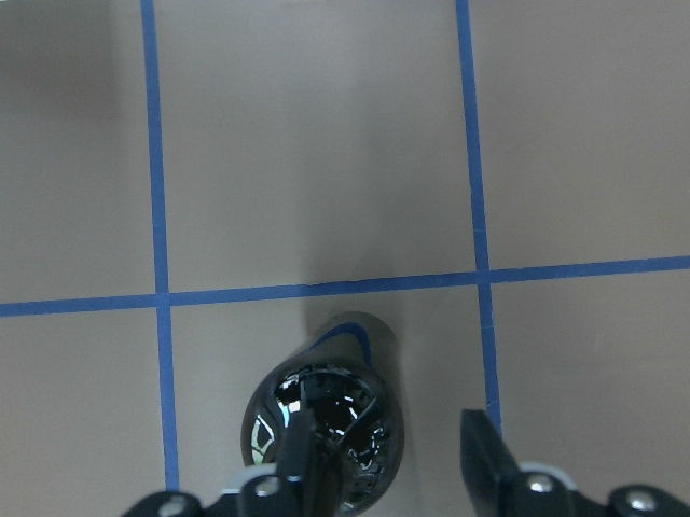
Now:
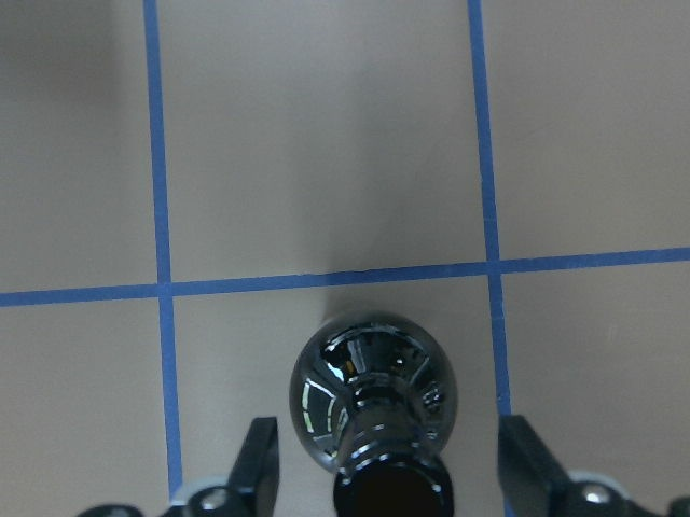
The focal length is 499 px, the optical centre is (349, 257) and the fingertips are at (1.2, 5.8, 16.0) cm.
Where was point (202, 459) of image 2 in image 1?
[198, 465]
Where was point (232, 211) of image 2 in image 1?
[229, 222]
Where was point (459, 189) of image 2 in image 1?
[449, 200]
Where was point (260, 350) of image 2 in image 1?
[256, 359]
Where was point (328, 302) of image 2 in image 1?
[322, 312]
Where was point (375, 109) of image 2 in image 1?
[368, 122]
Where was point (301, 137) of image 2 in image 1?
[297, 149]
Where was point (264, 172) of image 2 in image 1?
[261, 184]
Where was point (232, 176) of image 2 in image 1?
[230, 187]
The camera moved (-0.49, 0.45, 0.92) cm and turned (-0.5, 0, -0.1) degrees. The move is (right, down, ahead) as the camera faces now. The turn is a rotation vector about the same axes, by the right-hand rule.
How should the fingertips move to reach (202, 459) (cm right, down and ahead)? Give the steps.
In image 1: (198, 465)
Lens distortion: small
Corrected for the turn = (198, 465) rotated by (0.5, 0, 0.1) degrees = (198, 460)
Disparity in x = 198 - 202 = -4 px, too small to triangulate
Depth by eye ~ 36.0 cm
Right of the camera = (x - centre x) * depth / focal length = (202 - 349) * 36.0 / 499 = -10.6 cm
Down from the camera = (y - centre y) * depth / focal length = (459 - 257) * 36.0 / 499 = 14.6 cm
From the fingertips = (right, down, depth) - fingertips = (-10.6, 14.6, 36.0) - (1.2, 5.8, 16.0) = (-11.8, 8.8, 20.0) cm
If I closed now, would that point be between the fingertips? no
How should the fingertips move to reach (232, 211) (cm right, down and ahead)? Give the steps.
In image 1: (229, 222)
Lens distortion: small
Corrected for the turn = (229, 222) rotated by (0.5, 0, 0.1) degrees = (229, 217)
Disparity in y = 217 - 211 = 6 px, too small to triangulate
Depth by eye ~ 36.5 cm
Right of the camera = (x - centre x) * depth / focal length = (232 - 349) * 36.5 / 499 = -8.6 cm
Down from the camera = (y - centre y) * depth / focal length = (211 - 257) * 36.5 / 499 = -3.4 cm
From the fingertips = (right, down, depth) - fingertips = (-8.6, -3.4, 36.5) - (1.2, 5.8, 16.0) = (-9.8, -9.2, 20.5) cm
If I closed now, would that point be between the fingertips? no
